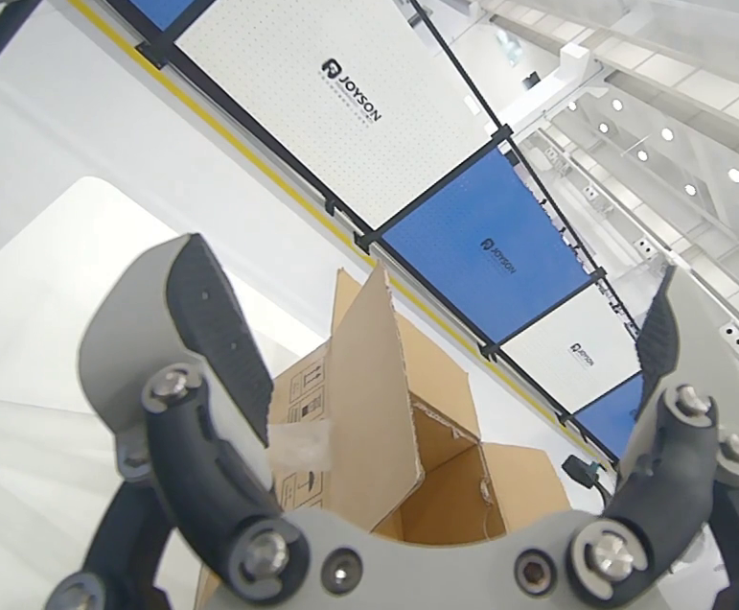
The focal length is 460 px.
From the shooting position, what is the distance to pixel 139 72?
2038 mm

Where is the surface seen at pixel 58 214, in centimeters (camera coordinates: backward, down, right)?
(-54.4, -10.2, -34.6)

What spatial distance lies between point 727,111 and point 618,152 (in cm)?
188.9

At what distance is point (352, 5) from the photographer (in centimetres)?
208.2

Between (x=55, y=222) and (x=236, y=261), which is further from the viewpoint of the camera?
(x=236, y=261)

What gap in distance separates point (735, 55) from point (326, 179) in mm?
6737

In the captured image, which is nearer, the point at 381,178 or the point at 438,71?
the point at 438,71

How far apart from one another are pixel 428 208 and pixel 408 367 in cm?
234.0

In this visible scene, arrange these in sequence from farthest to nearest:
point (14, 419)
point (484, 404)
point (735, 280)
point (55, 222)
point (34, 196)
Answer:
point (735, 280) → point (484, 404) → point (34, 196) → point (55, 222) → point (14, 419)

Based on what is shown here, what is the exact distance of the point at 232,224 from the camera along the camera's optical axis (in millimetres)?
1996

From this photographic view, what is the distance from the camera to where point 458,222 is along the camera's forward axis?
291.6cm

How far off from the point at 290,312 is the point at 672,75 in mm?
7532

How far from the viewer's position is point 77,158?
4.951ft

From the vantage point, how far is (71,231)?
54.3cm

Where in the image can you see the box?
[382,395]

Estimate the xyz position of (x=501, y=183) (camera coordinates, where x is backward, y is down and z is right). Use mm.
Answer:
(-2746, -759, 829)

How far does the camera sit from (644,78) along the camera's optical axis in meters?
6.488

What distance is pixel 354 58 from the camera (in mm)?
2247
